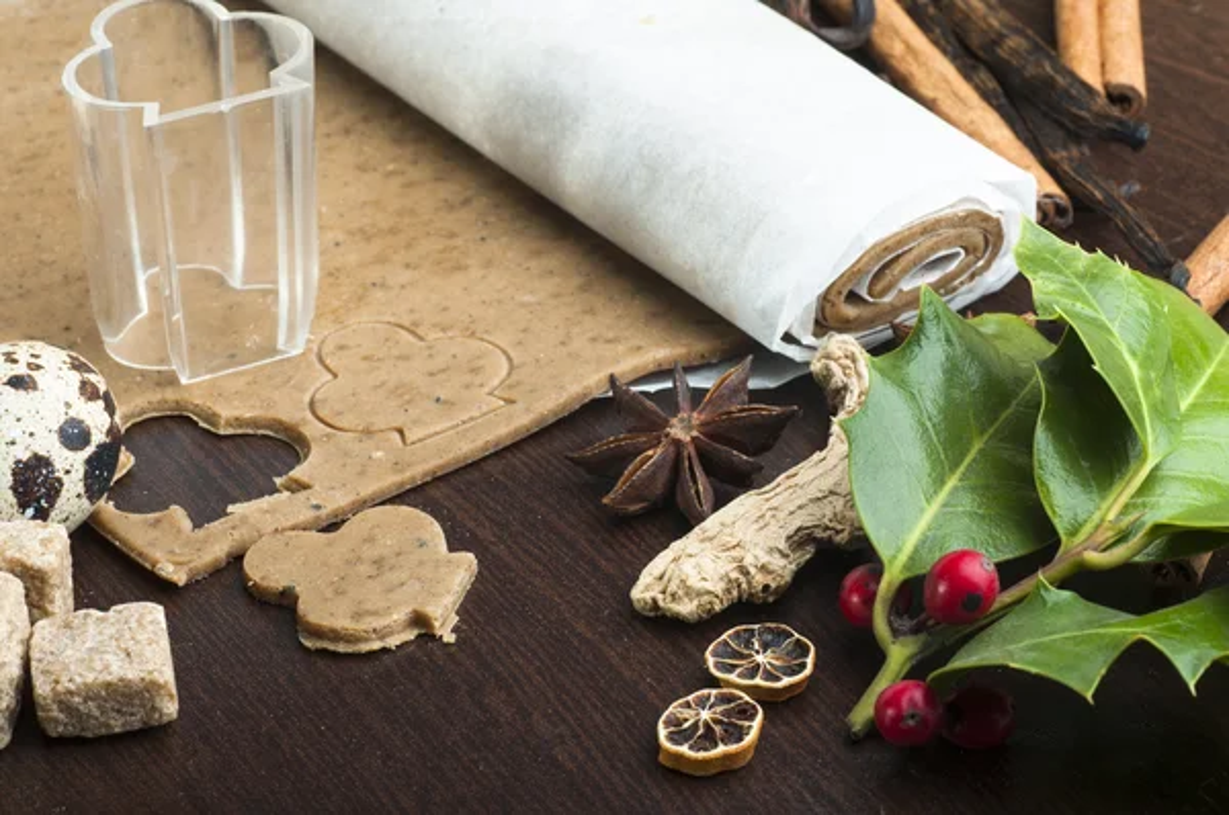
gripper opening for the brown sugar cube at (103, 670) = 2 centimetres
length (the flower-shaped dough cutout at (365, 580)) = 3 centimetres
depth of the dried citrus slice at (763, 660) = 42 centimetres
width of the star anise at (685, 445) = 3 centimetres
